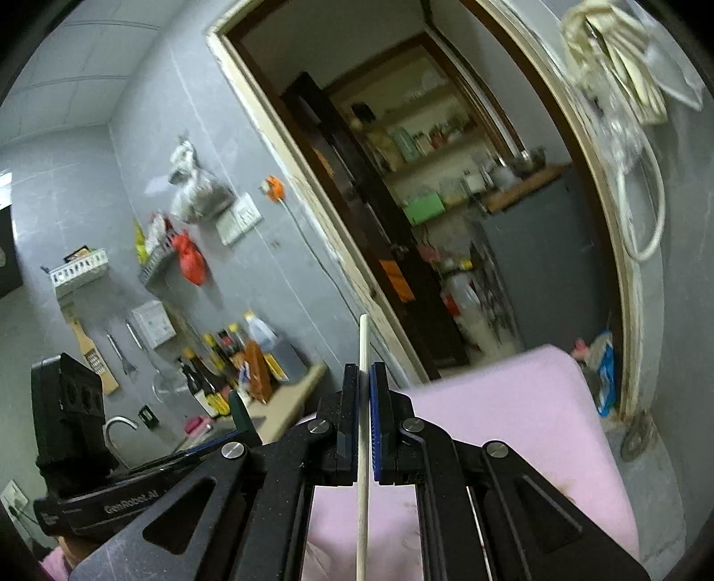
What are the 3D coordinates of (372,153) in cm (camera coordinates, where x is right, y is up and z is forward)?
(9.5, 102.2, 169.3)

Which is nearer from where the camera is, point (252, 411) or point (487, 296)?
point (252, 411)

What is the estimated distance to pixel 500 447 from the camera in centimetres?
6.0

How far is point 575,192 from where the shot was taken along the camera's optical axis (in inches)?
28.29

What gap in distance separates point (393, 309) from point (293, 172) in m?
0.47

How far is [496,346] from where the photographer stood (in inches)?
62.33

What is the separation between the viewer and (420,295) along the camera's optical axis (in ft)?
4.95

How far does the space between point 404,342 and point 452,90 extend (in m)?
1.76

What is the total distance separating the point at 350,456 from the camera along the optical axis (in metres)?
0.07

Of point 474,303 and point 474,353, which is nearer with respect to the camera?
point 474,303

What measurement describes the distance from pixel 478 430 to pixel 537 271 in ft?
2.62

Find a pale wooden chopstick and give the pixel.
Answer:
(363,447)

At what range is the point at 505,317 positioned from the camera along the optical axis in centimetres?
141.3

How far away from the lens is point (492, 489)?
4.9 centimetres

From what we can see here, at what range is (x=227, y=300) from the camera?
2.861ft

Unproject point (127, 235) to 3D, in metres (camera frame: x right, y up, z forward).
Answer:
(-0.988, 0.285, 0.832)

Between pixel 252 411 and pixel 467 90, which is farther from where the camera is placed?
pixel 467 90

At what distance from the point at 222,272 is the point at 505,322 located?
151.1 cm
